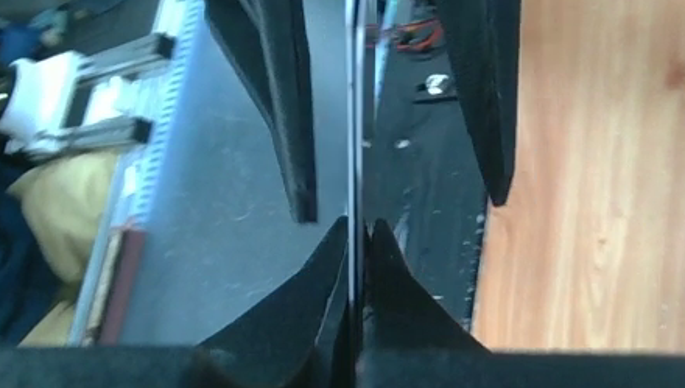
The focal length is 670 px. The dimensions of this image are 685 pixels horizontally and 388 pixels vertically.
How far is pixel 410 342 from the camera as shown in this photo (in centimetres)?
8.2

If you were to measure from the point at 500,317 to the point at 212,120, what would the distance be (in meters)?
0.423

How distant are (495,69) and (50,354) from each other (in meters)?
0.110

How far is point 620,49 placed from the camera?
38.4 centimetres

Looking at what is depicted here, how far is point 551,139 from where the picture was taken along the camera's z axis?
0.404 m

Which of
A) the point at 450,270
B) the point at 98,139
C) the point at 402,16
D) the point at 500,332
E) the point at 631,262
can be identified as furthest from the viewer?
the point at 98,139

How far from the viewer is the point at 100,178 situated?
2.964 feet

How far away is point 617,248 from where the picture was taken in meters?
0.358

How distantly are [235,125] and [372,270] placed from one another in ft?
1.932

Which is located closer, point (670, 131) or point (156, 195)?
point (670, 131)

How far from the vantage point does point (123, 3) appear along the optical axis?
3.547 metres

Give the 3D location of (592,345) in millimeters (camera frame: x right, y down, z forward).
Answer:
(134, 81, 356)

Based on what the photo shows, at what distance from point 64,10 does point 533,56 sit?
4290 millimetres

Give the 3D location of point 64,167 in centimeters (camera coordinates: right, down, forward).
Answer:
(-38.9, -3.9, 97.2)

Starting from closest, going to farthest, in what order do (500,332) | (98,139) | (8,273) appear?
(500,332) → (98,139) → (8,273)

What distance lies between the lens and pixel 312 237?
0.549 meters

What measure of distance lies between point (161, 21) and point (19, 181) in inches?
15.73

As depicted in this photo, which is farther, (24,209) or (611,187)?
(24,209)

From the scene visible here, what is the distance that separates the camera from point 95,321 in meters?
0.727

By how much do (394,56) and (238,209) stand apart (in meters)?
0.216

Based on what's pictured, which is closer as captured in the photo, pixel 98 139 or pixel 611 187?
pixel 611 187

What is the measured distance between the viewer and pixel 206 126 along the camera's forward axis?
0.727m

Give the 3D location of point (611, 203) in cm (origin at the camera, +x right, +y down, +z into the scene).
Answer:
(15.1, 0.5, 36.7)
